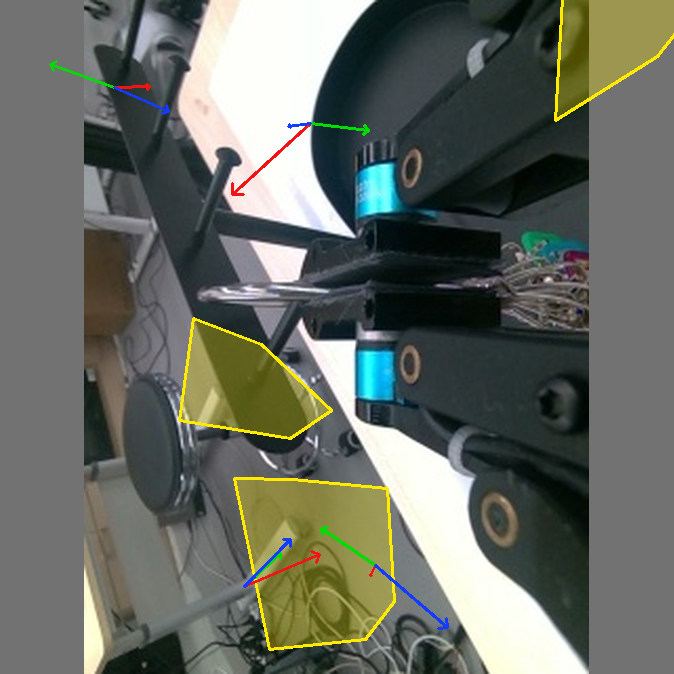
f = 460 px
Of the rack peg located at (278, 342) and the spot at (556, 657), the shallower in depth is the rack peg located at (278, 342).
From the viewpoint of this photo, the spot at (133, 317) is 246 cm away.
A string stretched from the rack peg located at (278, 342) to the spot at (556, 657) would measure 27 cm.
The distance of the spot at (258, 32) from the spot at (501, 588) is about 54 cm.
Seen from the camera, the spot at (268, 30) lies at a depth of 45 cm.
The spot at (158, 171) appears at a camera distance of 20 cm.
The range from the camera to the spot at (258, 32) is 46 cm.
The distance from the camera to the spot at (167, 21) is 164 cm.
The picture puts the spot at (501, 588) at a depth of 29 cm.
